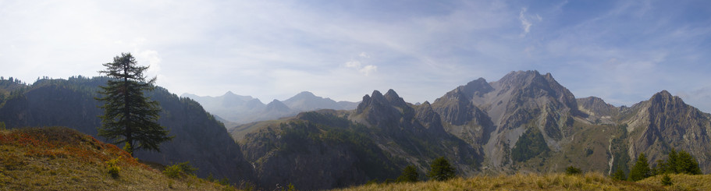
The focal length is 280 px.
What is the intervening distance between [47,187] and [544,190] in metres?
22.4

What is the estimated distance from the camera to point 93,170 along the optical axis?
15602mm

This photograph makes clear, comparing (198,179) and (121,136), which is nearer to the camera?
(198,179)

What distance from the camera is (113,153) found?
68.8 feet

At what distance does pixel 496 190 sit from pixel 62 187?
20.1m

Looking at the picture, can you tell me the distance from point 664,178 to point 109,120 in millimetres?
47492

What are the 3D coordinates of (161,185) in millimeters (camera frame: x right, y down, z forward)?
(-11183, 5196, 16411)

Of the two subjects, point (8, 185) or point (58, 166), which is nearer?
point (8, 185)

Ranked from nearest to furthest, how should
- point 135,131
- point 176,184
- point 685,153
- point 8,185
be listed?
1. point 8,185
2. point 176,184
3. point 135,131
4. point 685,153

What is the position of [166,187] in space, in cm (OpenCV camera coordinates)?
(-1071, 524, 1611)

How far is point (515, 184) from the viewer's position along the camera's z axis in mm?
15251

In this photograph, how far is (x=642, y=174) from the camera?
64438mm

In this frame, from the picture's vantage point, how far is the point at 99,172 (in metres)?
15.6

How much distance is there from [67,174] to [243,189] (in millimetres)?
8867

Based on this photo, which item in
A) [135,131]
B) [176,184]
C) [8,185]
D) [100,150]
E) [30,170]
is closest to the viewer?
[8,185]

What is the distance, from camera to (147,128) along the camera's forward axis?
93.2 feet

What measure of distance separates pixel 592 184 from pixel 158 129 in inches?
1392

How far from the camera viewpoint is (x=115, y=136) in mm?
27885

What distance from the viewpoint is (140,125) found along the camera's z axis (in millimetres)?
27856

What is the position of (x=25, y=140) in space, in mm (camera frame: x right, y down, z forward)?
(-20365, 2794, 17513)

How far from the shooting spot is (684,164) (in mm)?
50861

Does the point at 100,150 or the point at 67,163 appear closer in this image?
the point at 67,163

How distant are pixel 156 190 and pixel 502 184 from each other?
61.0ft
